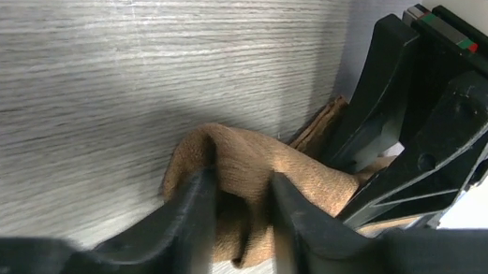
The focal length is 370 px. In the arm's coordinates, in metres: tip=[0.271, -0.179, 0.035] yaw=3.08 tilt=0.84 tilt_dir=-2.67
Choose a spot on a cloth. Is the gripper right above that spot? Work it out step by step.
Cloth: at (244, 157)
Where the gripper would land: (240, 177)
Offset right in the image ≈ -0.001 m
Offset up in the image ≈ 0.011 m
Image right, in the arm's axes = (cos(yaw), sin(yaw)) = (cos(3.08), sin(3.08)) = (-0.998, 0.062)
Image up, in the arm's axes = (-sin(yaw), cos(yaw)) = (-0.062, -0.998)
Move = offset right × image right + offset up × image up = -0.001 × (-0.998, 0.062) + 0.011 × (-0.062, -0.998) = (0.000, -0.011) m
New position = tip + move = (0.271, -0.179) + (0.000, -0.011) = (0.271, -0.190) m
Length of the move = √(0.000² + (-0.011)²) = 0.011 m
Lined up (within 0.02 m)? 0.011 < 0.02, so yes
